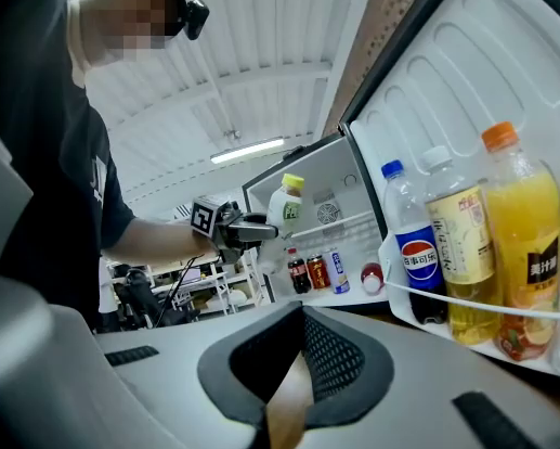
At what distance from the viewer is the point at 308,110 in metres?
2.320

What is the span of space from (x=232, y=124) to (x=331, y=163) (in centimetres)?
233.1

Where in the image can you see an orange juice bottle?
[525, 245]

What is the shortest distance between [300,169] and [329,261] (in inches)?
11.52

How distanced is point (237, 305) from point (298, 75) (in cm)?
351.4

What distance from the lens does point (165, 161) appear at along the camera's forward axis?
2667 millimetres

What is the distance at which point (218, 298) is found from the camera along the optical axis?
8.900 feet

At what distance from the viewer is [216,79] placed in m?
1.489

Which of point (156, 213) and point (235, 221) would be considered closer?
point (235, 221)

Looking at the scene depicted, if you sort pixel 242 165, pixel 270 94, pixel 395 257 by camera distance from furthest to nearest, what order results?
pixel 242 165, pixel 270 94, pixel 395 257

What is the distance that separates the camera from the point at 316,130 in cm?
256.1

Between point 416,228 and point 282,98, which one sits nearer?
point 416,228

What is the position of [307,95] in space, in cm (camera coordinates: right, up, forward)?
(34.8, 189.8, 201.3)

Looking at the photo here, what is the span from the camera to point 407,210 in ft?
0.594

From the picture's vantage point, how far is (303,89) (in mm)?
1884

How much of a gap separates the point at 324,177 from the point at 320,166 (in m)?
0.091

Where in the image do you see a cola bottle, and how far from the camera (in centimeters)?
(418, 258), 16.1 centimeters

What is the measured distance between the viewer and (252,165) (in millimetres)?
3384

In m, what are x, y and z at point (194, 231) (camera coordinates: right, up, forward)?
(-0.186, -0.015, 0.340)
